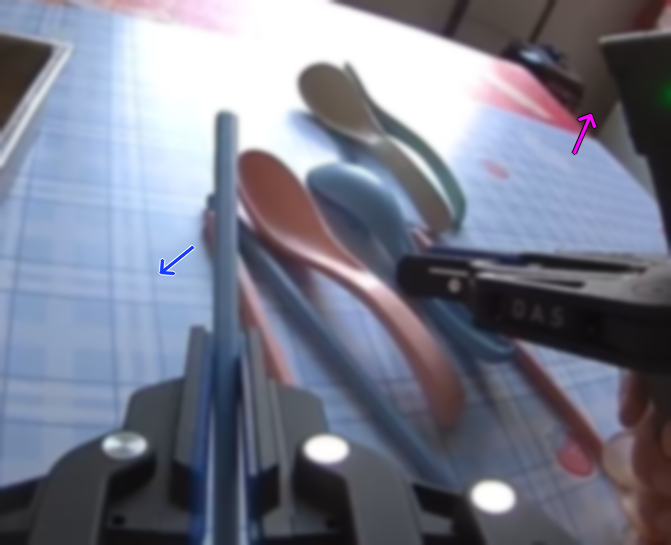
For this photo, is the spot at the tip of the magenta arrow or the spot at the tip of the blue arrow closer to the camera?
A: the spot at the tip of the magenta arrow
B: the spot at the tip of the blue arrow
B
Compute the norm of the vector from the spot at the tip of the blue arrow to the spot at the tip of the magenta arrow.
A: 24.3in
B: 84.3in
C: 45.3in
B
